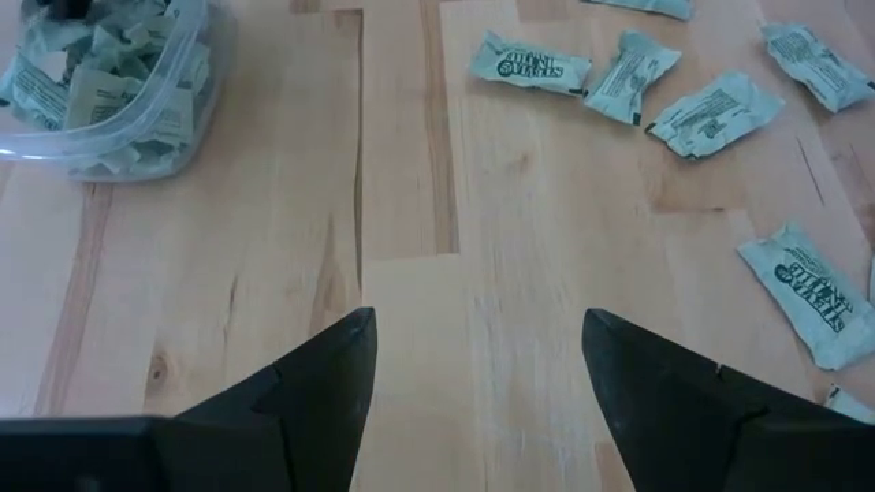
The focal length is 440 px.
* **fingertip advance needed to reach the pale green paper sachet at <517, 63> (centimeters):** 14.7
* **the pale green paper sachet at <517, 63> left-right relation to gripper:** right
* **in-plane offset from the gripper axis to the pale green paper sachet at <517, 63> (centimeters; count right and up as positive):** (2.8, 6.8)
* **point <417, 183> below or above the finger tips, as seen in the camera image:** above
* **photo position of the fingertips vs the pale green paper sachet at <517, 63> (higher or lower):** lower
